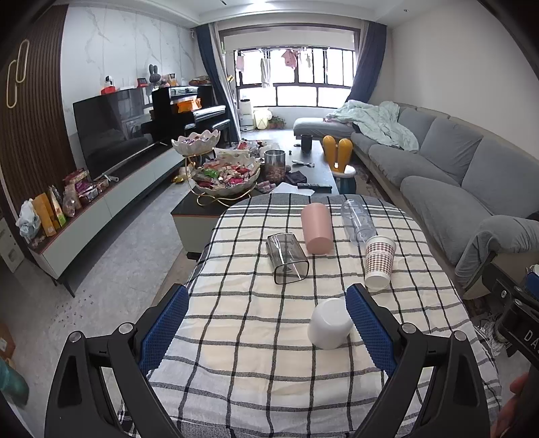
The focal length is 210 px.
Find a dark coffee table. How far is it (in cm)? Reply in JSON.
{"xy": [201, 208], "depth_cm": 80.8}
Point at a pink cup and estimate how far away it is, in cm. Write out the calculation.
Location: (316, 228)
Edges: (302, 230), (332, 227)
Size in pixels = sqrt((332 - 302)^2 + (230 - 227)^2) = 30 px
Actual size ≈ 6.7 cm
Depth = focal length * actual size / size in pixels = 210 * 6.7 / 30 = 46.9 cm
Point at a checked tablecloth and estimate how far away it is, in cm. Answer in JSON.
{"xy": [256, 337], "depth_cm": 30.3}
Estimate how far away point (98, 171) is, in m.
1.27
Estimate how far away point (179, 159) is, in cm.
213.8
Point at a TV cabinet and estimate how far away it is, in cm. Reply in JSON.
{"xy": [101, 209], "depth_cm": 113.3}
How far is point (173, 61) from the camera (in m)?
2.05
